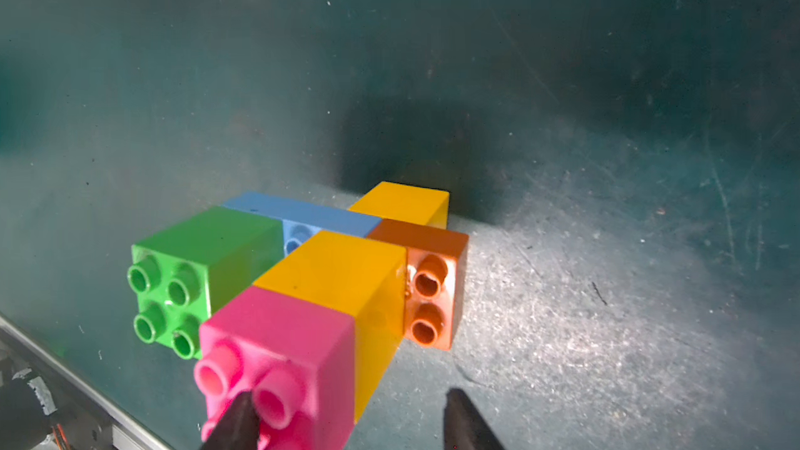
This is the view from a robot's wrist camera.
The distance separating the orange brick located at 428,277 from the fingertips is 2in.
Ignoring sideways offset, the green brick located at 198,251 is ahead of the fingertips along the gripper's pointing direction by 2in.
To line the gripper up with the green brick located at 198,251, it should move 2in to the left and 0in up.
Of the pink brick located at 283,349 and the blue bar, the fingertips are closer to the pink brick.
